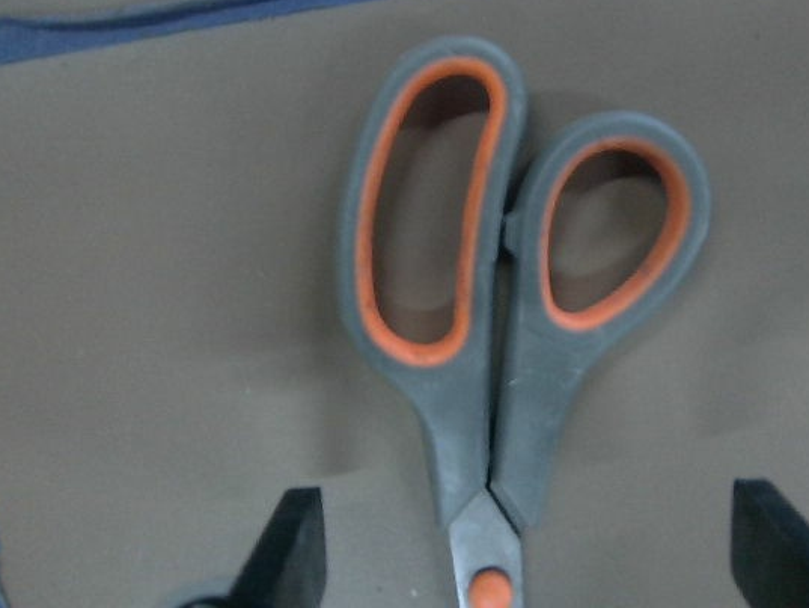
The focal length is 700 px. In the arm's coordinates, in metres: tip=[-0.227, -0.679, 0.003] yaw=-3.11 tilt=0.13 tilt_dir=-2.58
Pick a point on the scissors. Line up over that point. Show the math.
Scissors: at (487, 463)
Spot straight below the gripper: (523, 500)
Gap right in the picture: about -0.009 m
Gap up in the picture: about 0.012 m
Picture right, in the arm's axes = (cos(yaw), sin(yaw)) = (cos(-3.11), sin(-3.11)) = (-1.000, -0.032)
Picture up, in the arm's axes = (-sin(yaw), cos(yaw)) = (0.032, -1.000)
Move = gap right * picture right + gap up * picture up = -0.009 * (-1.000, -0.032) + 0.012 * (0.032, -1.000) = (0.009, -0.012) m
Target = tip + move = (-0.227, -0.679) + (0.009, -0.012) = (-0.218, -0.691) m
Distance to move = sqrt(0.009^2 + (-0.012)^2) = 0.015 m
Lined up already (within 0.02 m)? 0.015 < 0.02, so yes
